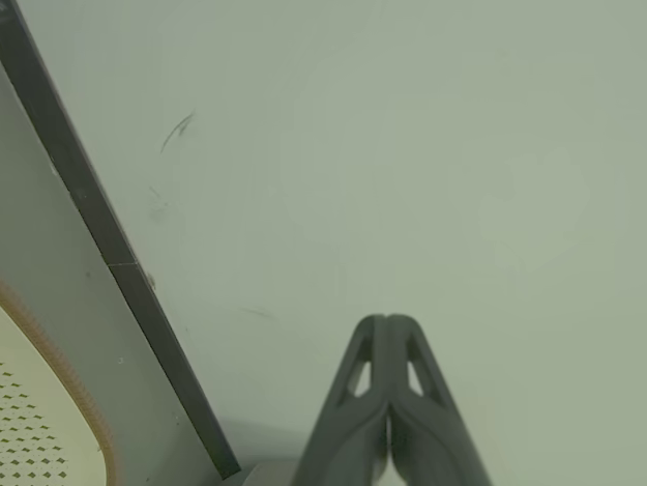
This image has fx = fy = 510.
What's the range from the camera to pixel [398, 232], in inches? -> Around 23.1 inches.
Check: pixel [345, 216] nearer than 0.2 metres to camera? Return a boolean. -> False
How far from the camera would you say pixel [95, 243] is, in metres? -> Around 0.699 metres.
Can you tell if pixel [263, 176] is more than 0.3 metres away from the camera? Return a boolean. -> True
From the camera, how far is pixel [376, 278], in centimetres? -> Around 62.6 centimetres.
